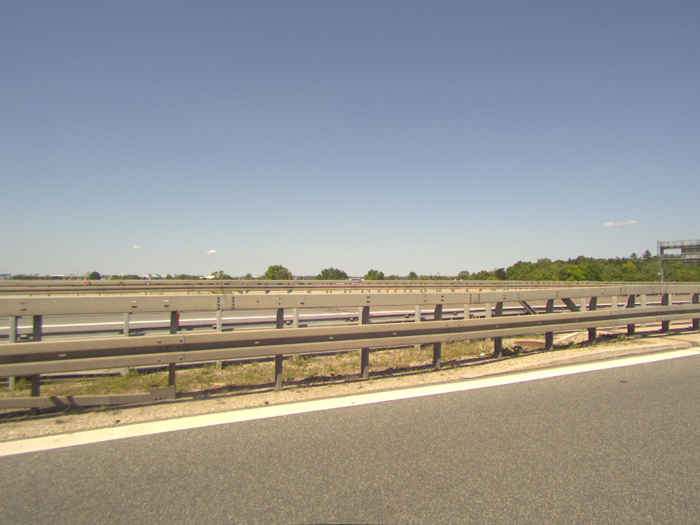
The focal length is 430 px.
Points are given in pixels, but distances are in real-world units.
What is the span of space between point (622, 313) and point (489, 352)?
3.10 m

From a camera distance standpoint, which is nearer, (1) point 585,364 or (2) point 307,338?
(2) point 307,338

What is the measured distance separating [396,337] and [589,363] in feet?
10.6

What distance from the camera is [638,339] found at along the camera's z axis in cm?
860

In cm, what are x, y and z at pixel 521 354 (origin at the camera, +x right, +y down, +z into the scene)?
(292, 149, 735)

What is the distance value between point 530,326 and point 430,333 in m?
2.10

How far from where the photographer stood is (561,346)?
25.5ft

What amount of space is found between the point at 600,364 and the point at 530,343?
6.36 ft

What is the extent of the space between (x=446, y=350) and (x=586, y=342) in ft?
8.65

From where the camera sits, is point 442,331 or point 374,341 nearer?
point 374,341

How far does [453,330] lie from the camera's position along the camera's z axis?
21.5ft

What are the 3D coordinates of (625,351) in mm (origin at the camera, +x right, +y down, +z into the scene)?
(4919, 1538, 7755)

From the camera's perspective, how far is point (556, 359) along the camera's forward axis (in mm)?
7019

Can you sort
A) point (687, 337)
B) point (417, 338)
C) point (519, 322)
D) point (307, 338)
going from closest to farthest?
point (307, 338) < point (417, 338) < point (519, 322) < point (687, 337)

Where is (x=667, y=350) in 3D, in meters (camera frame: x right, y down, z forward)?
(5.77, 1.54, 7.90)

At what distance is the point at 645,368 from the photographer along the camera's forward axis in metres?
6.49

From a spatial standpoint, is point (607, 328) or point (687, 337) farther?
point (607, 328)

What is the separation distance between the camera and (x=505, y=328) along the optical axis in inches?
278

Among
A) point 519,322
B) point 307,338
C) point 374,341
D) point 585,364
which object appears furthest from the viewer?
point 519,322

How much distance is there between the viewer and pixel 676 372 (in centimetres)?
636

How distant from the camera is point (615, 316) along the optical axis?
334 inches

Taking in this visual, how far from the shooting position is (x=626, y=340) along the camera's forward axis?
8.30 meters

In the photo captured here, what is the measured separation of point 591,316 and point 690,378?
2.24 metres
